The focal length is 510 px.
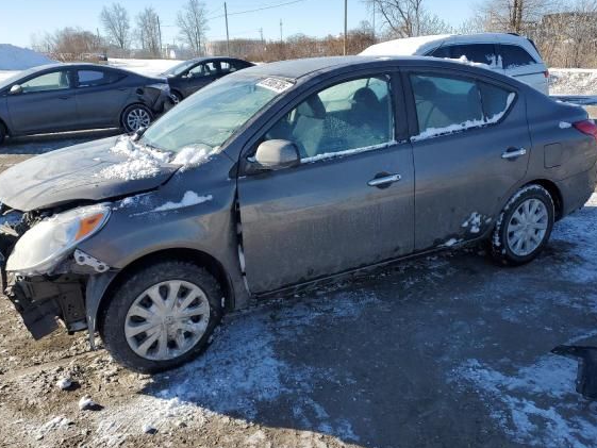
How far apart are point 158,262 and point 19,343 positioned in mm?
1288

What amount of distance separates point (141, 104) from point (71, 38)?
6155cm

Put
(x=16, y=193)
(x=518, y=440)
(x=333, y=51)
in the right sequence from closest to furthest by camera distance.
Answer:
(x=518, y=440), (x=16, y=193), (x=333, y=51)

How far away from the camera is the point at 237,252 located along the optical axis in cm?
304

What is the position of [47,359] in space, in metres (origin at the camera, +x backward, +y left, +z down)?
(-3.17, 1.54, 0.83)

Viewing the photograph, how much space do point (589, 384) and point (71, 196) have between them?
9.40 feet

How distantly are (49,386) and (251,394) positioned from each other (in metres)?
1.15

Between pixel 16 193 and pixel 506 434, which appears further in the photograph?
pixel 16 193

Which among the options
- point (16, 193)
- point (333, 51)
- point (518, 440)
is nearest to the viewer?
point (518, 440)

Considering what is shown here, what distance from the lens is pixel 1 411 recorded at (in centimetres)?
274

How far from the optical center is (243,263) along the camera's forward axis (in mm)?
3043

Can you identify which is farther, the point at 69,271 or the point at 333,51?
the point at 333,51

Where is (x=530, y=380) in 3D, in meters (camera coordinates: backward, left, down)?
(-2.88, -1.29, 0.87)

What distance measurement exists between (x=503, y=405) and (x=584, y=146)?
2.57 metres

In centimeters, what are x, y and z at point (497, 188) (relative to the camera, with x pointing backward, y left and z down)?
(-386, -150, -26)

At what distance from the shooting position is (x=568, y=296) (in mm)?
3783

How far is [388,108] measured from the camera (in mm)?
3479

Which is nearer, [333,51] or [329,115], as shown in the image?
[329,115]

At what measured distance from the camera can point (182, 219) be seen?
281 centimetres

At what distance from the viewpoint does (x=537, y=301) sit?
3.72 m

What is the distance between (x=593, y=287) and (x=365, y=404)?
2259 mm

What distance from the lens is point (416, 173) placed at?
347cm

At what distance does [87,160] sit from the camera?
3.35 metres
